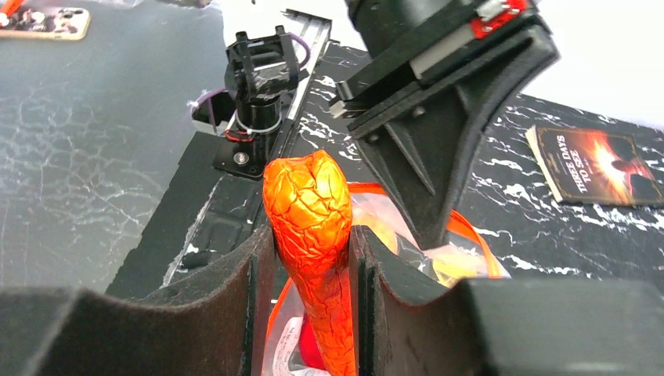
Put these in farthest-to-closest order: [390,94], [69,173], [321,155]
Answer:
[69,173]
[390,94]
[321,155]

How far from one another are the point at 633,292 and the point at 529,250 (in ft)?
1.64

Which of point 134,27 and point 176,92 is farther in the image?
point 134,27

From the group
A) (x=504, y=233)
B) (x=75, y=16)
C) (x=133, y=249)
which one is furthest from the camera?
(x=75, y=16)

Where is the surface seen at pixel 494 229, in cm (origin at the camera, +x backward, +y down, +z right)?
(-47.4, 5.4, 22.7)

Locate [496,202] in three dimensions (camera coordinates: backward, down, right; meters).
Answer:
(-0.503, 0.016, 0.243)

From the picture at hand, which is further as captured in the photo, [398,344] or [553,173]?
[553,173]

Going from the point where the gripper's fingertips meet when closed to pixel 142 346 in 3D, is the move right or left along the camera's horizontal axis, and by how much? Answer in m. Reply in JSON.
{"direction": "left", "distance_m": 0.019}

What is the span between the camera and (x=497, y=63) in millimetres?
142

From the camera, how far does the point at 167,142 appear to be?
466 mm

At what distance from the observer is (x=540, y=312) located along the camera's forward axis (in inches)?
1.27

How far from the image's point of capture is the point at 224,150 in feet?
1.54

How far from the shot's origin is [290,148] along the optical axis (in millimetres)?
497

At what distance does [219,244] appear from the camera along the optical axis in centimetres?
40.0

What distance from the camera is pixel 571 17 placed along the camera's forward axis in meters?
0.58

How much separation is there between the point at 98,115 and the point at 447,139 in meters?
0.50

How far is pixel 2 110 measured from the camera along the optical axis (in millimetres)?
453

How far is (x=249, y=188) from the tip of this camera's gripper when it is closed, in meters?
0.32

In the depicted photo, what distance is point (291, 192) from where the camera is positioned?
12.2 centimetres

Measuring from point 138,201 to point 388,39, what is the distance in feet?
1.21

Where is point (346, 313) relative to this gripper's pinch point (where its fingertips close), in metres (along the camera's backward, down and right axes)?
(-0.004, 0.038, 0.015)

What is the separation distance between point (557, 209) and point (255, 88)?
0.47m

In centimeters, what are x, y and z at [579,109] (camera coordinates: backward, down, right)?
(-67.4, -16.5, 49.5)

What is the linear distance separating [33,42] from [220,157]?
37.8 cm

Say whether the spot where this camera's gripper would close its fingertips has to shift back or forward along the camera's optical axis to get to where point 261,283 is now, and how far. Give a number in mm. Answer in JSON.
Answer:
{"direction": "back", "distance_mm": 33}

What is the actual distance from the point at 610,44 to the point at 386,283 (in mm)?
763
